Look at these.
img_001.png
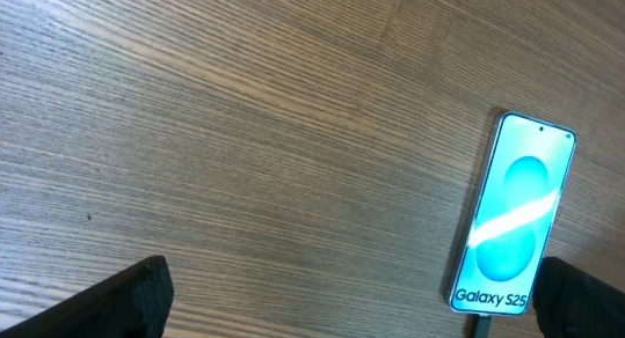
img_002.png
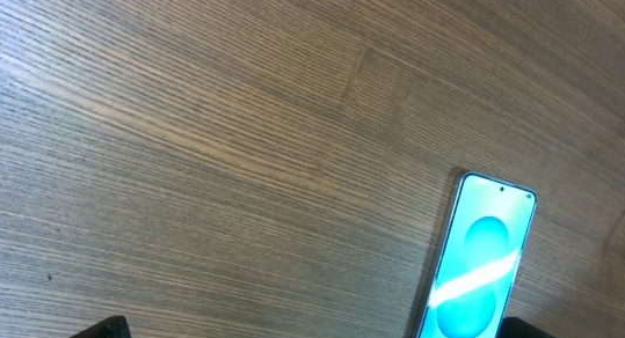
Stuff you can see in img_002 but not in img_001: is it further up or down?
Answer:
Up
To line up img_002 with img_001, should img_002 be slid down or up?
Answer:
Up
